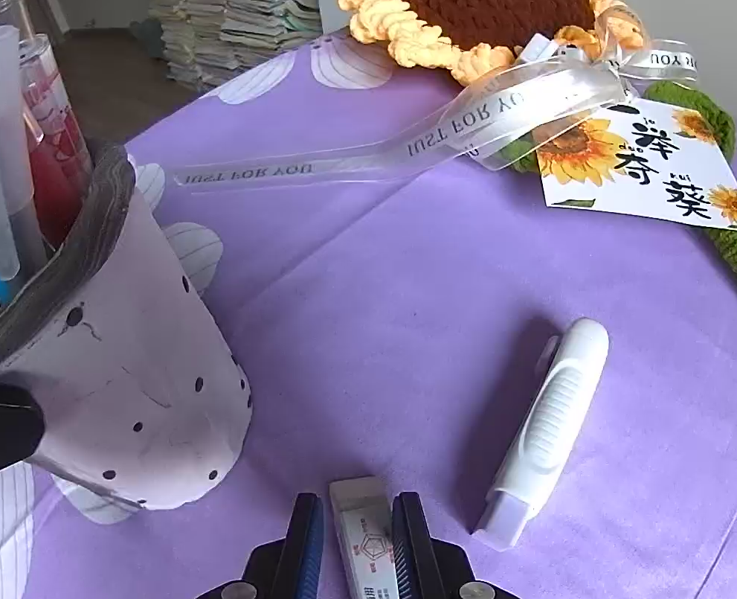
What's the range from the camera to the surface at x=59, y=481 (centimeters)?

Approximately 13.8 cm.

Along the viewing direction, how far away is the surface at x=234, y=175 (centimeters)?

Somewhere near 23.1 cm.

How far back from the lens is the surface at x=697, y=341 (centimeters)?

The camera is 15.6 cm from the surface at x=697, y=341.

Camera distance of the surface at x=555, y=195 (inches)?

The depth is 6.9 in.

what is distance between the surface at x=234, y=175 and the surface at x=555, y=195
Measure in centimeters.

roughly 15.7 cm

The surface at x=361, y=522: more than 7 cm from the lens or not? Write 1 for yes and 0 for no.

1

